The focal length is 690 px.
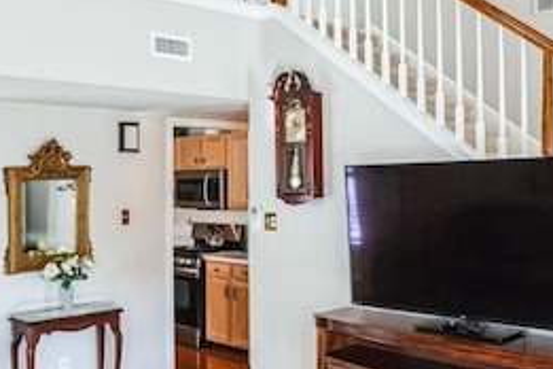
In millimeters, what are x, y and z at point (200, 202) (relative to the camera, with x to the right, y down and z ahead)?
(-826, 198, 7269)

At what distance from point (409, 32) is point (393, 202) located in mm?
1903

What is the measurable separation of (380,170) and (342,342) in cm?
97

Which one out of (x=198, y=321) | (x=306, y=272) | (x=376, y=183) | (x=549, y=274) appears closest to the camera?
(x=549, y=274)

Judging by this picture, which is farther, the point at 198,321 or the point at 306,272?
the point at 198,321

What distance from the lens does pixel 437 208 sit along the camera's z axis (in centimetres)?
346

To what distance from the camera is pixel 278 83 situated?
4390 mm

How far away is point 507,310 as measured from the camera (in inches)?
128

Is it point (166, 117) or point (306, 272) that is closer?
point (306, 272)

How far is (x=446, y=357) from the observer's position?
3361mm

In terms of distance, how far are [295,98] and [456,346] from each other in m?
1.79

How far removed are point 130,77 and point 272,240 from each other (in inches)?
56.6

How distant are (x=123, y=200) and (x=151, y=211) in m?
0.27

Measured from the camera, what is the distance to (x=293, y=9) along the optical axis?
456 cm

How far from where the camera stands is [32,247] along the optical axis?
477 cm

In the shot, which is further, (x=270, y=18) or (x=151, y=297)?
(x=151, y=297)

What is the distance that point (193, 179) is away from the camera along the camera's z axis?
7.37m

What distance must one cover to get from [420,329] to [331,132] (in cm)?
134

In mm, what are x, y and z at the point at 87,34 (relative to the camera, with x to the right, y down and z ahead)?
(-1044, -817, 3748)

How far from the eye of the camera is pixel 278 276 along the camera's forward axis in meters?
4.59

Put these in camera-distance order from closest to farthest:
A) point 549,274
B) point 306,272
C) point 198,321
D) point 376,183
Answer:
point 549,274, point 376,183, point 306,272, point 198,321

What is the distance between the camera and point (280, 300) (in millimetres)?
4577

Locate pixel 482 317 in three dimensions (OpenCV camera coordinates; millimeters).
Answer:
(950, 626, 3318)
